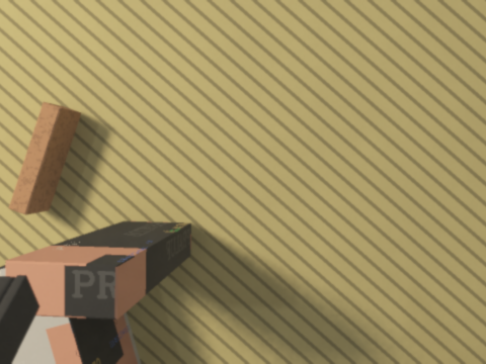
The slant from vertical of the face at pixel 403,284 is 90 deg.
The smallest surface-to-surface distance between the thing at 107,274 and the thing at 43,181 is 5.1 cm.
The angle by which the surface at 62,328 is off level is 0 deg.
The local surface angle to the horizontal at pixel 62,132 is 90 deg.
